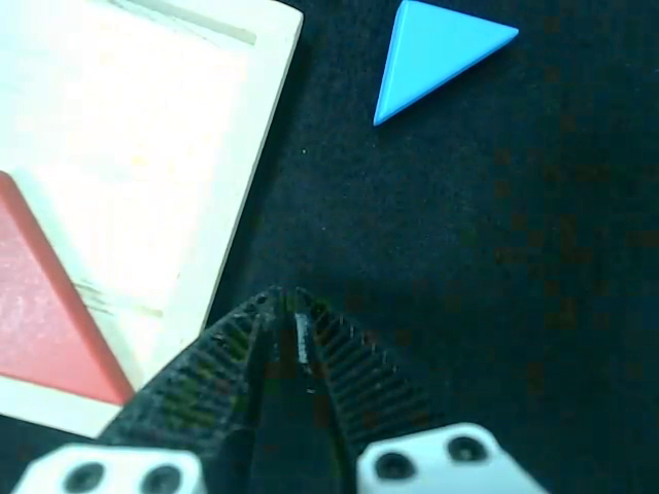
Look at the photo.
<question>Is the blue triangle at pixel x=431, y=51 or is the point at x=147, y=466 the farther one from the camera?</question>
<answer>The blue triangle at pixel x=431, y=51 is further away.</answer>
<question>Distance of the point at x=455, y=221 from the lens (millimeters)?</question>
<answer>Looks like 138 millimeters.</answer>
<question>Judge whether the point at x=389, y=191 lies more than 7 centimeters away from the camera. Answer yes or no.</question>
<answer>Yes</answer>
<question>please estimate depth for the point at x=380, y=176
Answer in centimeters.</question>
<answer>That's 13.5 centimeters.</answer>
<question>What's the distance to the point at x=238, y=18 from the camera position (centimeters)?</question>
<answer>13.0 centimeters.</answer>
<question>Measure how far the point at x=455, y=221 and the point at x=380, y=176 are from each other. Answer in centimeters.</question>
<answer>It comes to 2.6 centimeters.</answer>
